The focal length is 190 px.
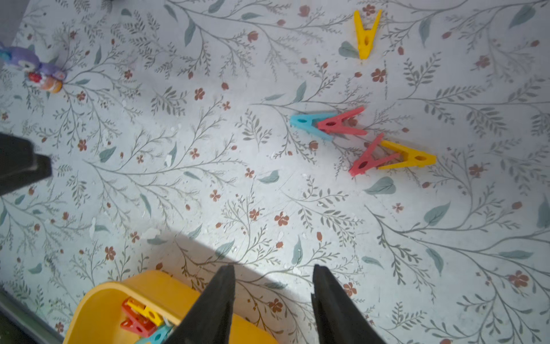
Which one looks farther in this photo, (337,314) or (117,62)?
(117,62)

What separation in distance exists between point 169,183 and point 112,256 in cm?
13.2

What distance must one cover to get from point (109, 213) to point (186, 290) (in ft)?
0.539

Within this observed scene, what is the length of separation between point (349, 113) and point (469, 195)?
15.1 cm

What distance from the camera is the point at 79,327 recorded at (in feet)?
0.688

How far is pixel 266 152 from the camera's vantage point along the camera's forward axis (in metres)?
0.251

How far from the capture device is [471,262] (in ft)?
0.662

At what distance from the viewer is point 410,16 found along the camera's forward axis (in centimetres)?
23.3

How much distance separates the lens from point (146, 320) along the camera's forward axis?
0.241m

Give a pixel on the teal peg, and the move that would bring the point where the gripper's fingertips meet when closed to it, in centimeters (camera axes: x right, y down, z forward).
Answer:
(306, 123), offset (4.0, -10.1, 13.7)

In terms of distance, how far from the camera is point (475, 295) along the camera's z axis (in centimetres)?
19.9

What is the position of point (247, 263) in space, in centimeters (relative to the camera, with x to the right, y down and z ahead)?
(-3.1, 11.1, 24.3)

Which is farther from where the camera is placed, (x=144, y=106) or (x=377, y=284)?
(x=144, y=106)

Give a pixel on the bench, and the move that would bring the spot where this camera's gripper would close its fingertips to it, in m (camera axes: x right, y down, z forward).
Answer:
(178,178), offset (-0.132, -0.038, 0.175)

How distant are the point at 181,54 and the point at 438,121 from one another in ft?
1.139

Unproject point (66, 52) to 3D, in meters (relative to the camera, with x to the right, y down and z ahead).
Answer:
(-0.350, -0.185, 0.327)

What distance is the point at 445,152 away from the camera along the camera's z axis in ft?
0.703

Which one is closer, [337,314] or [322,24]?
[337,314]

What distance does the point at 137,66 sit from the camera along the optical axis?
0.979 feet
